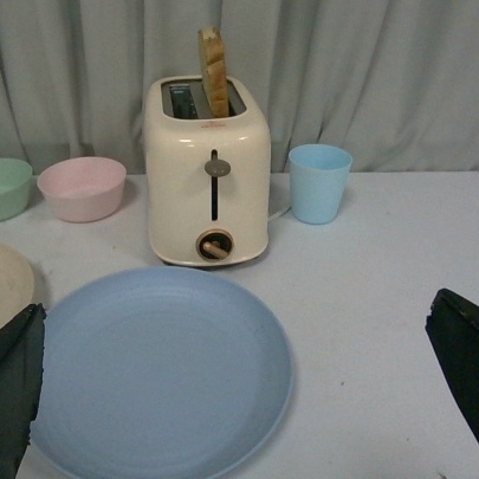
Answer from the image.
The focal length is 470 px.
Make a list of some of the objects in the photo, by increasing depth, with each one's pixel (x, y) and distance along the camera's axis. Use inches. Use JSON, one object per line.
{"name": "blue plate", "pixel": [167, 371], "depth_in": 15.7}
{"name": "cream toaster", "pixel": [208, 175], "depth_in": 18.0}
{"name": "bread slice", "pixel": [211, 46], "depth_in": 19.3}
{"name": "blue cup", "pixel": [318, 173], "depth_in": 21.8}
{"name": "pink bowl", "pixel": [84, 189], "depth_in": 26.3}

